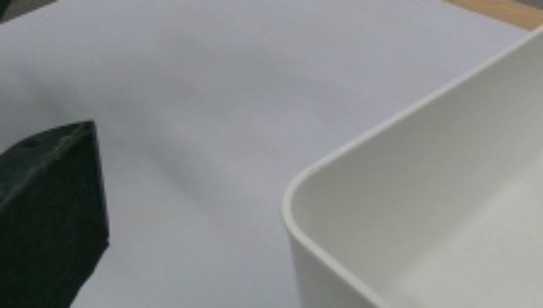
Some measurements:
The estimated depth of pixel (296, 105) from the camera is 36.6 cm.
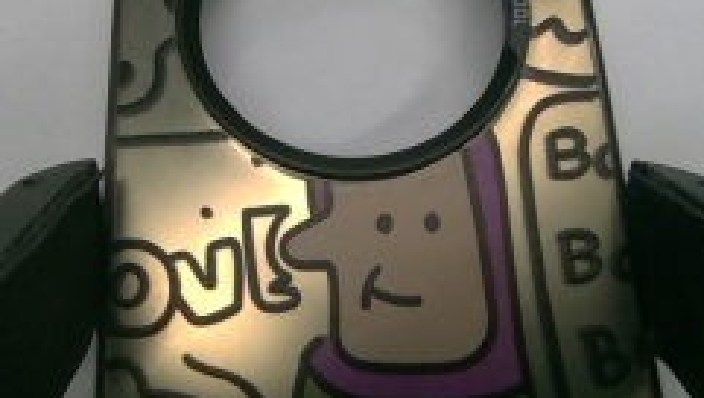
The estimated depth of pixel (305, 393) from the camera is 8.4 cm.
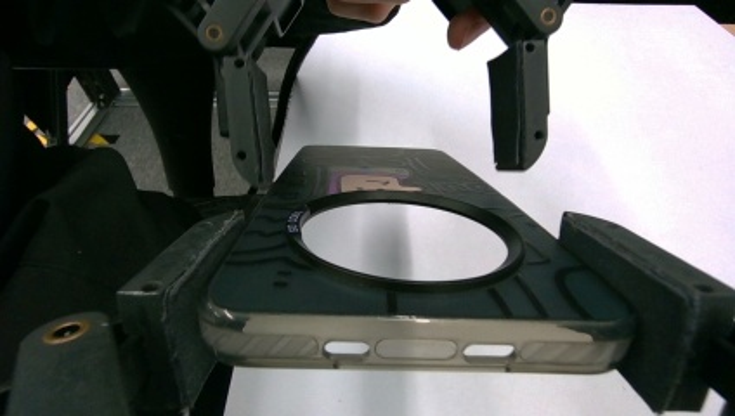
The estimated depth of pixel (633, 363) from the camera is 7.0 cm.
